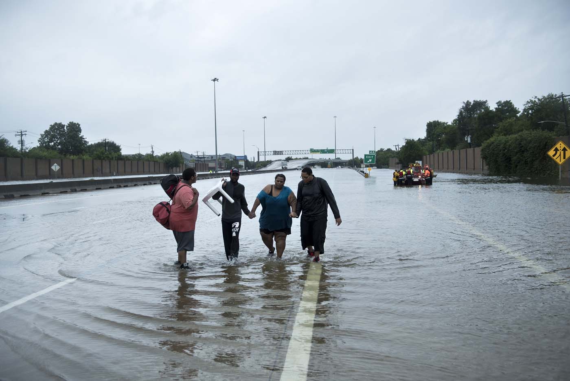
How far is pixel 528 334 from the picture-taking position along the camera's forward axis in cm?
536

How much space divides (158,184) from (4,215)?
3469cm

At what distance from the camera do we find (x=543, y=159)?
51656mm

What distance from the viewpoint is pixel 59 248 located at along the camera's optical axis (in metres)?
11.5

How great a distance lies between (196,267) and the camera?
9320 mm

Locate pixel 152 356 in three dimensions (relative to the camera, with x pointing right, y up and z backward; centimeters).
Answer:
(-112, -139, -489)

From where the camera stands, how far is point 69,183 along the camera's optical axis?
3994cm

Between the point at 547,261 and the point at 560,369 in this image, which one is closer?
the point at 560,369

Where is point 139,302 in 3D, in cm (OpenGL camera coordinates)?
(-172, -132, -688)

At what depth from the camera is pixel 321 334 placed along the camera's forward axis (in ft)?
17.9

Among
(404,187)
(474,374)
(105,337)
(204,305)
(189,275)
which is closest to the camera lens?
(474,374)

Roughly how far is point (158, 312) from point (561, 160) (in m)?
38.9

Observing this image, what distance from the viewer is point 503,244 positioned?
1122 centimetres

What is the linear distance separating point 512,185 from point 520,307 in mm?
30437

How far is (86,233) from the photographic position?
14078mm

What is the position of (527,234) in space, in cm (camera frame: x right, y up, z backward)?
(526, -96, -1259)

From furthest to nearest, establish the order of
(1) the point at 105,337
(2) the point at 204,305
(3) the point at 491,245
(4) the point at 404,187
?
(4) the point at 404,187 > (3) the point at 491,245 > (2) the point at 204,305 > (1) the point at 105,337

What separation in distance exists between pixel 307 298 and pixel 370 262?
2.83m

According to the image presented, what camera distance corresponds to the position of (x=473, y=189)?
105ft

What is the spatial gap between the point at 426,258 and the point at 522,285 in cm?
242

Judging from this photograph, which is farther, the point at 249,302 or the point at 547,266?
the point at 547,266

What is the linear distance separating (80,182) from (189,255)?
34.0m
